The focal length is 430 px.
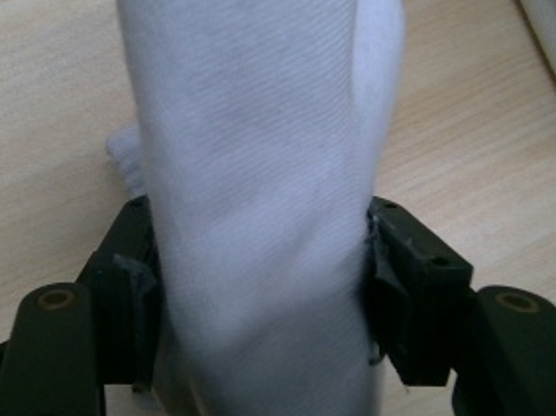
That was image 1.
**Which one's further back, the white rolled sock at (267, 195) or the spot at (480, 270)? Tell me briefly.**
My answer is the spot at (480, 270).

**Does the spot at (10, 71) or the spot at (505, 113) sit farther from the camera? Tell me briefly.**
That would be the spot at (505, 113).

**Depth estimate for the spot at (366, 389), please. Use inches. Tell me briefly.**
The depth is 3.4 inches.

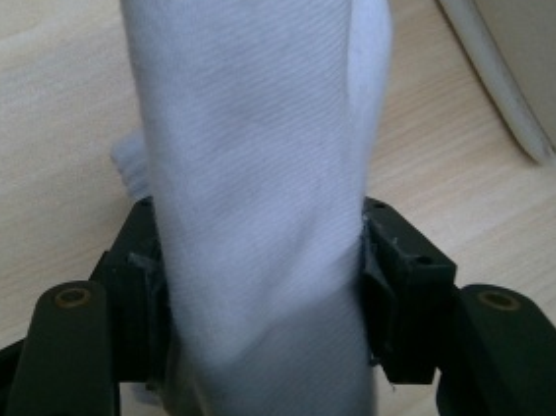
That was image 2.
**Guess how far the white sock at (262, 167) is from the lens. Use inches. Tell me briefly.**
Roughly 2.7 inches.

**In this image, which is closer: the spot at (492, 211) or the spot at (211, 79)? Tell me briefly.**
The nearer one is the spot at (211, 79).

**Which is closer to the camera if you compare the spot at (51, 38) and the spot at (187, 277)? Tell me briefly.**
Going with the spot at (187, 277).

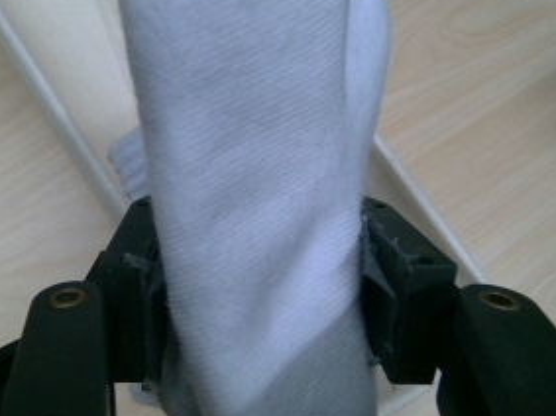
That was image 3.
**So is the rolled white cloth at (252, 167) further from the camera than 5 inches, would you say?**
No.

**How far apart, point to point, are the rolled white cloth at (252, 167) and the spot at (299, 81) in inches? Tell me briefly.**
~0.6 inches

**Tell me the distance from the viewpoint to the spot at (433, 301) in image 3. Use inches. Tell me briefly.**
About 3.1 inches from the camera.

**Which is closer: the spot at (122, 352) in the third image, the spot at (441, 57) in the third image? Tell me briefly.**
Going with the spot at (122, 352) in the third image.

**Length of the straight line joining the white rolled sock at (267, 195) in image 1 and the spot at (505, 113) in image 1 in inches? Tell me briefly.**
About 4.2 inches.

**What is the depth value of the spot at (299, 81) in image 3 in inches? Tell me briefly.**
That's 2.7 inches.

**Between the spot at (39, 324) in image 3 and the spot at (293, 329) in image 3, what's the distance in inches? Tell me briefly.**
1.6 inches

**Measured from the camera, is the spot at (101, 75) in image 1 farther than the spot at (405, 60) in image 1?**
No.

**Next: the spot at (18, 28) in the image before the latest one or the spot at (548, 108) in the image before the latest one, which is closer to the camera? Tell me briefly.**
The spot at (18, 28) in the image before the latest one is the nearer one.

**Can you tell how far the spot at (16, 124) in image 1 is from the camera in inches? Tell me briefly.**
I'd estimate 4.1 inches.

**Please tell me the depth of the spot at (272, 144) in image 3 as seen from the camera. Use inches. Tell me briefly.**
Estimated at 2.7 inches.

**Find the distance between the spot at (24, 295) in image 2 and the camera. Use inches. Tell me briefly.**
The spot at (24, 295) in image 2 sits about 4.7 inches away.

